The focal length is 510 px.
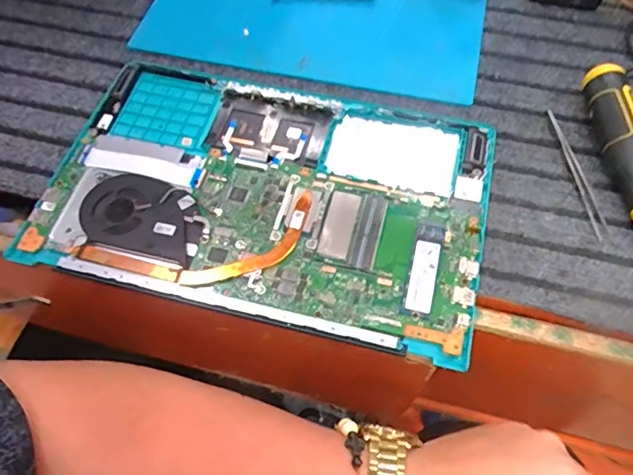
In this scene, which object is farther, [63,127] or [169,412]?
[63,127]

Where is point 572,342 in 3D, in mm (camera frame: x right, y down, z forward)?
(186, 77, 370)

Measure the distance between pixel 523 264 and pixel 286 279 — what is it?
185 millimetres

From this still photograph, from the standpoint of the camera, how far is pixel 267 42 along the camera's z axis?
0.57m

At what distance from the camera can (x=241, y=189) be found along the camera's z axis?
0.43 m

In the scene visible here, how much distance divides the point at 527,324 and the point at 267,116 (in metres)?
0.29

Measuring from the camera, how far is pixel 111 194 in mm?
435

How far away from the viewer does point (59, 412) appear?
28.9 cm

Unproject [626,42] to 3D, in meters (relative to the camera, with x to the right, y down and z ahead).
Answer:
(0.316, -0.198, 0.533)

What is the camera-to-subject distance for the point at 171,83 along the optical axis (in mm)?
515

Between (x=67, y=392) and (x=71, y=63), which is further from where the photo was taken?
(x=71, y=63)

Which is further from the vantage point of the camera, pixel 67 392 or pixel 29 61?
pixel 29 61

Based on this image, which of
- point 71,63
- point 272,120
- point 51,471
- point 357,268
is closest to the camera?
point 51,471

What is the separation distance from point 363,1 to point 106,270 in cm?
39.7

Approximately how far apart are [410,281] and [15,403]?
0.870 ft

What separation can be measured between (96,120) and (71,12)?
0.21 m

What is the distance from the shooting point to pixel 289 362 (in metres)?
0.47

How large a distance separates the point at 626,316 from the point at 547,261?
6.7 cm

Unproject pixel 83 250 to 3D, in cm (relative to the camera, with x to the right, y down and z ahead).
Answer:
(-18.6, 1.1, 40.8)

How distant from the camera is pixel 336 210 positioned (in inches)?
16.45

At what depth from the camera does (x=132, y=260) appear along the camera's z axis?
405mm

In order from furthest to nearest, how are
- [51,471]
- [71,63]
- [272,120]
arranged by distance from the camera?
[71,63], [272,120], [51,471]

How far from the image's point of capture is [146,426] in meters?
0.29
